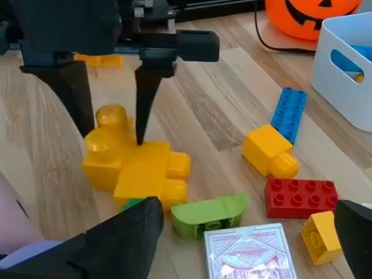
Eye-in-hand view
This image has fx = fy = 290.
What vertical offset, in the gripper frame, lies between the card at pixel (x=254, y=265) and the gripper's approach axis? Down by 9.5 cm.
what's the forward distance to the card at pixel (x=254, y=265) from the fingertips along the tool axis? 8.2 cm.
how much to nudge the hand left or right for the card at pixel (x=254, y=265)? Right by 1.4 cm.
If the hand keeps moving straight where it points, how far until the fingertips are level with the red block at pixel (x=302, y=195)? 13.6 cm.
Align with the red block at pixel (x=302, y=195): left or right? Right.
